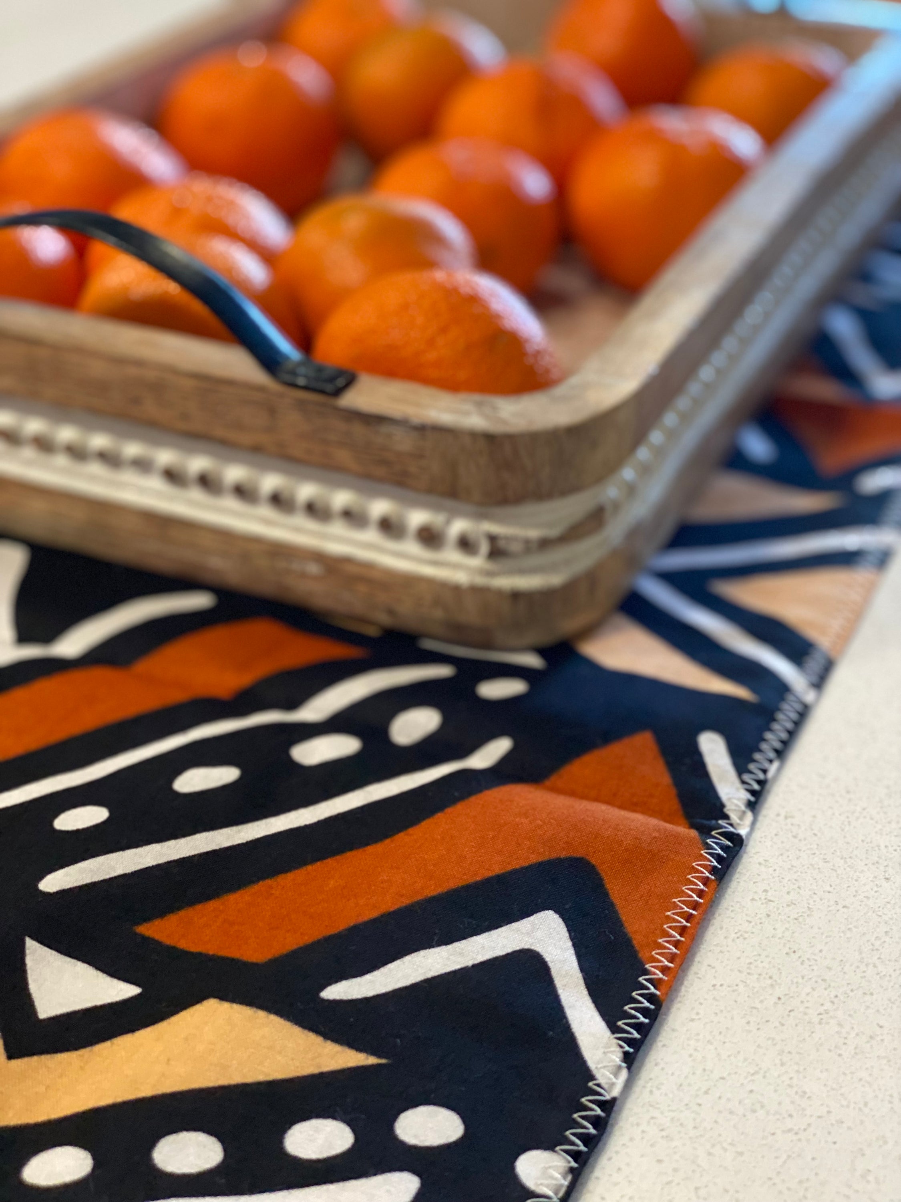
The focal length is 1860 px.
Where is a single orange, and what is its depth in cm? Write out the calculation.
Position in the image: (442, 334)
Endpoints: (329, 320), (550, 346)
Span in pixels = √((550 − 329)² + (346 − 320)²) = 223 px
Real span ≈ 6.2 cm
Distance = focal length × real span ÷ span in pixels = 1860 × 6.2 ÷ 223 = 51.7 cm
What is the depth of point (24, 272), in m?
0.577
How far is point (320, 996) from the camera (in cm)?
43.0
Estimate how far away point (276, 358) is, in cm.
51.0
